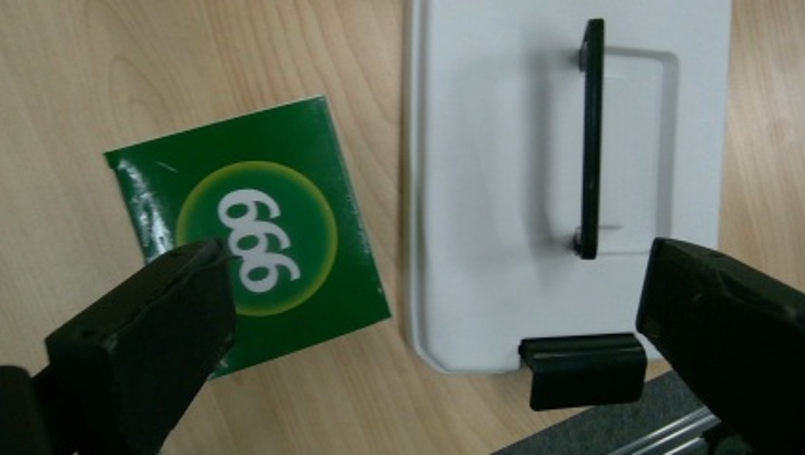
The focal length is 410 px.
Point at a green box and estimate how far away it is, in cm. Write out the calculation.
Location: (238, 181)
Opposite edges: (215, 124), (283, 353)
Apparent span = √((283 − 215)² + (353 − 124)²) = 239 px
Actual span ≈ 8.3 cm
Depth = focal length × actual span ÷ apparent span = 410 × 8.3 ÷ 239 = 14.2 cm
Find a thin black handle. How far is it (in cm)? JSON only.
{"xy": [591, 52], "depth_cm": 17.6}
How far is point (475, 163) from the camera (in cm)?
20.6
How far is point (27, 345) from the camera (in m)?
0.201
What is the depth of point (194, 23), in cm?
20.5
